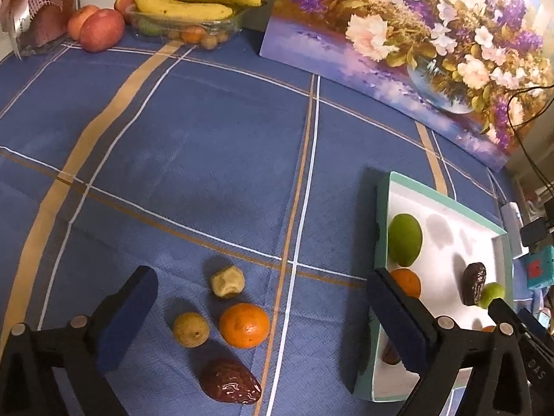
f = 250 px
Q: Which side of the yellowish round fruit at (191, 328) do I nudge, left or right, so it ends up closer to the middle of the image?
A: left
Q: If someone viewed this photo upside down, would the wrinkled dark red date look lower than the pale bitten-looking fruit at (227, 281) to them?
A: no
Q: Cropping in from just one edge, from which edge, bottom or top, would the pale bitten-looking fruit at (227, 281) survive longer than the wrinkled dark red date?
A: bottom
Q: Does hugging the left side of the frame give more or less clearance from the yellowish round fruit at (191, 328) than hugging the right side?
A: less
